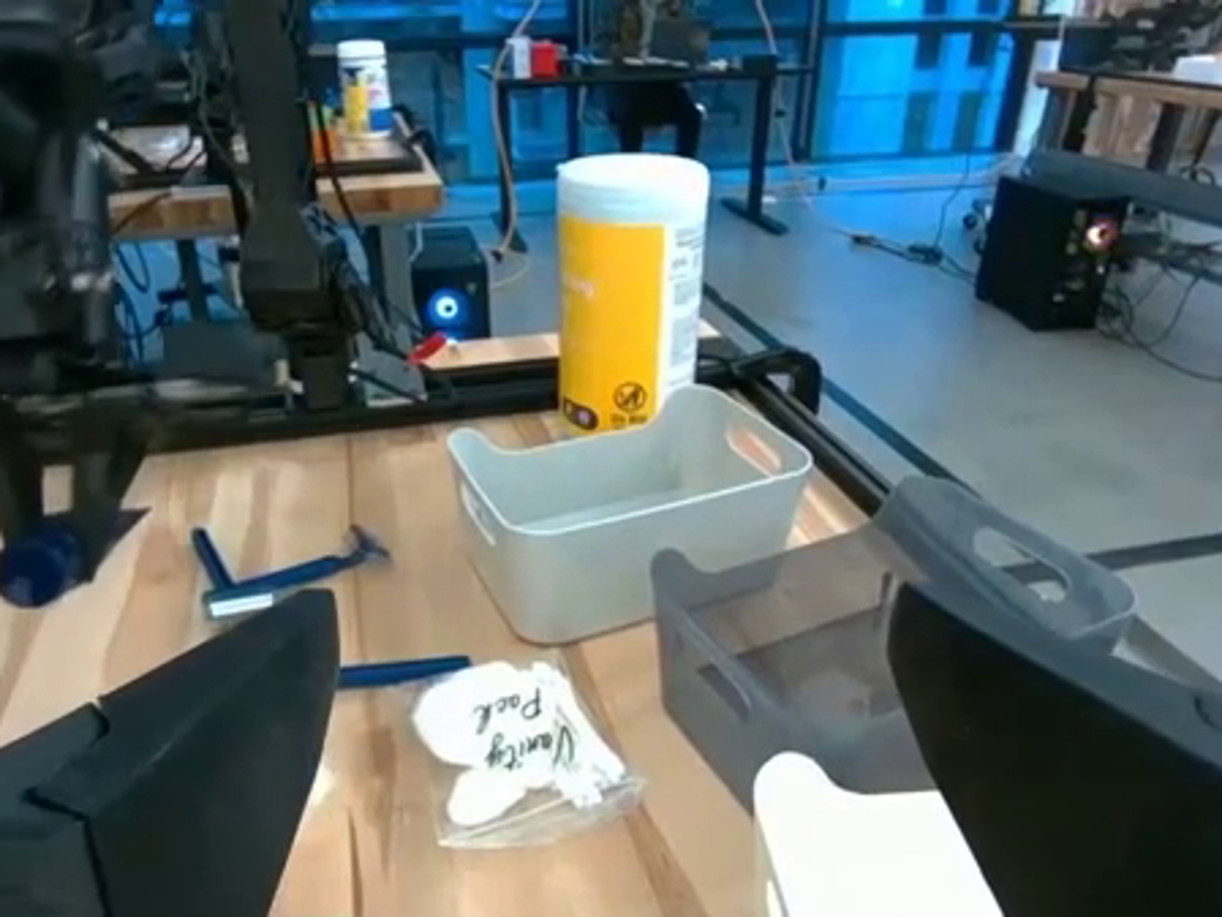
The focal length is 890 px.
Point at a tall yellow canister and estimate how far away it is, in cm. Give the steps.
Pixel: (630, 194)
Edge pixels: (564, 292), (700, 292)
Size in the image = 700 - 564 = 136 px
Physical size ≈ 9.8 cm
Depth = focal length × physical size / size in the image = 890 × 9.8 / 136 = 64.1 cm
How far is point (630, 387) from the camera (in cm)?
65.3
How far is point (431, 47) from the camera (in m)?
4.545
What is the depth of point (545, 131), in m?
4.719
